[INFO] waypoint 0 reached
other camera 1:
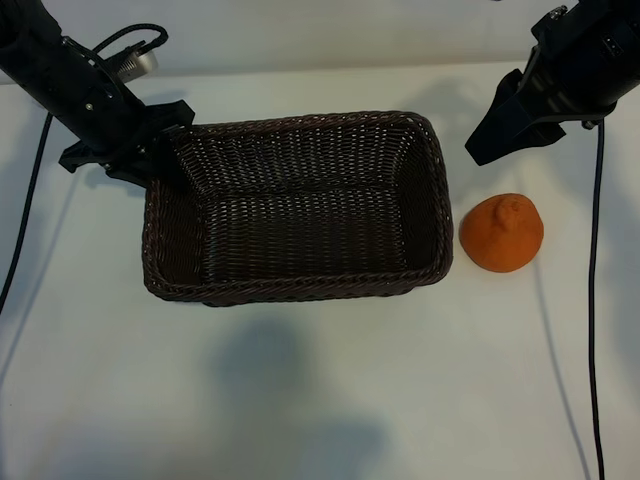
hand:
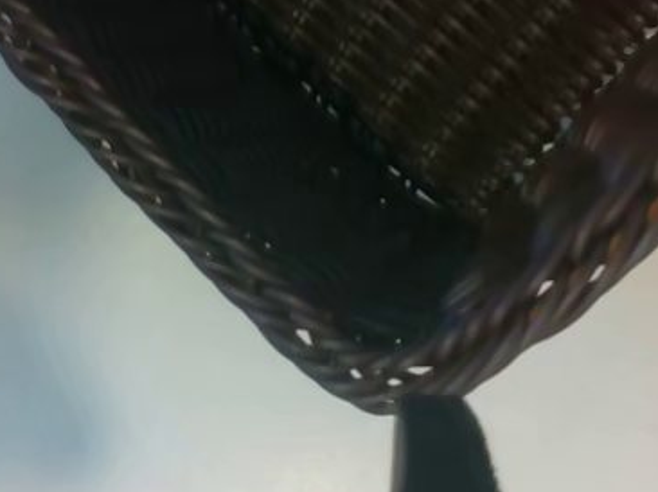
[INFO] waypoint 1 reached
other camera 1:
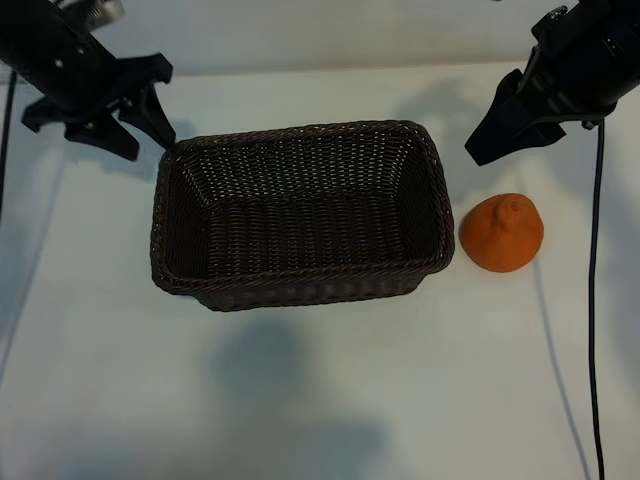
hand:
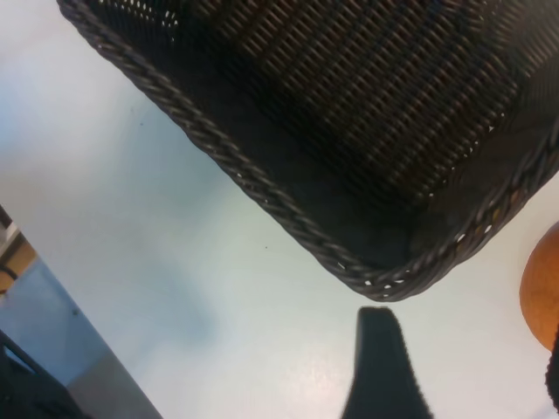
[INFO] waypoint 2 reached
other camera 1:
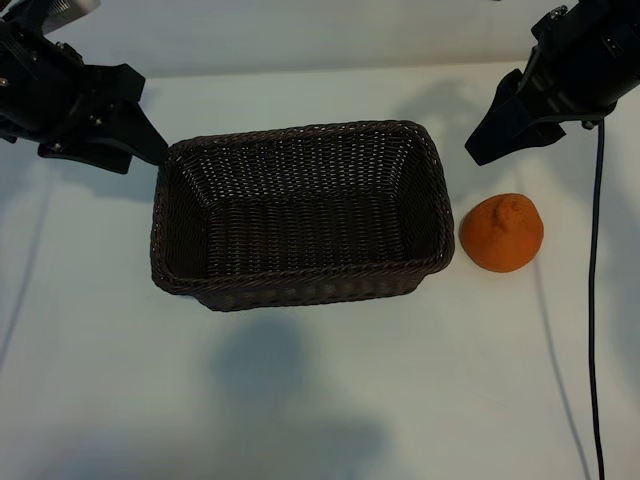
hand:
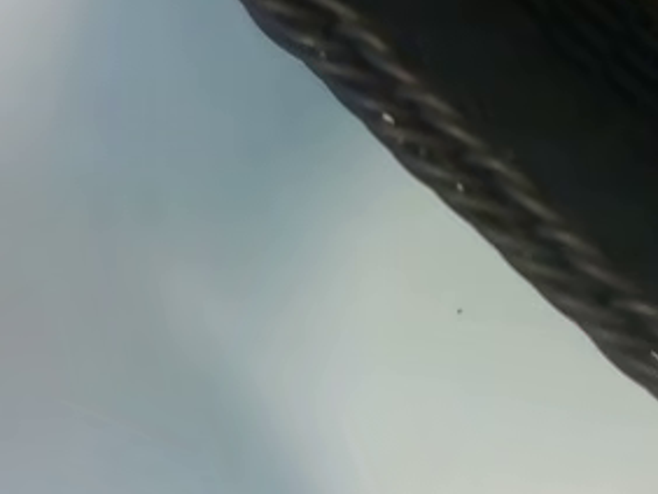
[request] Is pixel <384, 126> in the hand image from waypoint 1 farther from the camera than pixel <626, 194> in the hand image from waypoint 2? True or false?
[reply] True.
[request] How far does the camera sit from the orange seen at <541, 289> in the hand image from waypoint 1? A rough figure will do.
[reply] Approximately 25cm.
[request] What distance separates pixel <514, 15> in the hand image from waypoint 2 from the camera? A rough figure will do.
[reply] Approximately 29cm.
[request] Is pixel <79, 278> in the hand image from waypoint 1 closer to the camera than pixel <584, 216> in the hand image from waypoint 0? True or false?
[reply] False.
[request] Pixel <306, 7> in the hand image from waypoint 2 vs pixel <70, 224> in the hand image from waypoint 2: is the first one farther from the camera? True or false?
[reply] False.
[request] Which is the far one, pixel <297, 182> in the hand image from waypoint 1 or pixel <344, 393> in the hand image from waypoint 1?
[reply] Pixel <344, 393> in the hand image from waypoint 1.
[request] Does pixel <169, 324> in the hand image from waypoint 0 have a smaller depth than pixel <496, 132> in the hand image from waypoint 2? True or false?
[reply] False.
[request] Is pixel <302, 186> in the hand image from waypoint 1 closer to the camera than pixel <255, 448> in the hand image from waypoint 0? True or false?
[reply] True.
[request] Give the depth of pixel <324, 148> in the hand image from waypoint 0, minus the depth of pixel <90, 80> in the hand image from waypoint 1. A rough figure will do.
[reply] -5cm.
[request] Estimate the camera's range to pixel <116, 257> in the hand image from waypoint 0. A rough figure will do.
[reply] Approximately 31cm.
